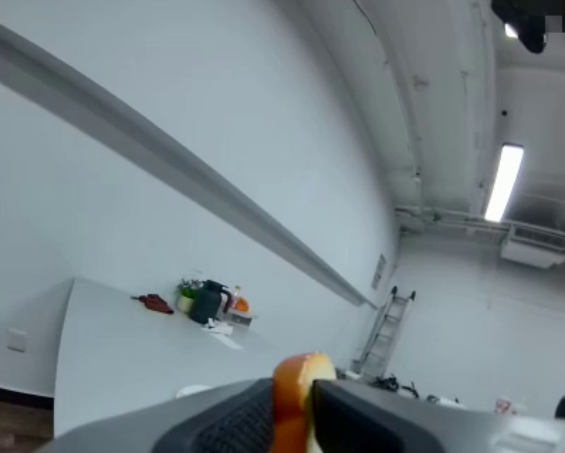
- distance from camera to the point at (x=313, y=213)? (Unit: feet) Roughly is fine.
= 5
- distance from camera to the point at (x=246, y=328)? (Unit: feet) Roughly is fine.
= 4
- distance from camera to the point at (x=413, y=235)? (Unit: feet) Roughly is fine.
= 12
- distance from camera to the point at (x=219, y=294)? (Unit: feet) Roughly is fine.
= 3
